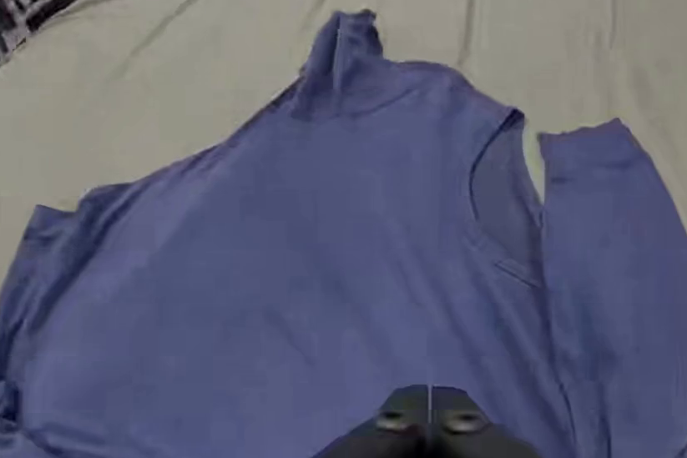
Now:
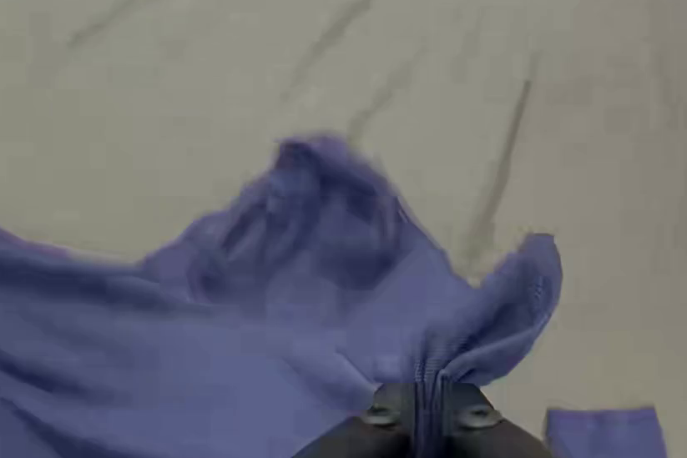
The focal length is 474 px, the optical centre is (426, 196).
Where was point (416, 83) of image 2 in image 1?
[392, 9]
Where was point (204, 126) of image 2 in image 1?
[250, 75]
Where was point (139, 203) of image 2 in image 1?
[219, 127]
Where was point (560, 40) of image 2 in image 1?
out of view
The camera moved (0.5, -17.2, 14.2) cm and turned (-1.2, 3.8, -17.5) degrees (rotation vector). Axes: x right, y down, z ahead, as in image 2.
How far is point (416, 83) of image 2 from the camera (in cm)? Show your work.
Same point in image 1: (392, 9)
Lens distortion: too large to triangulate
Depth by eye ≈ 50.4 cm
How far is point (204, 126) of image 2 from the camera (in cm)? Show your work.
Same point in image 1: (250, 75)
Lens distortion: too large to triangulate
Depth by eye ≈ 42.5 cm
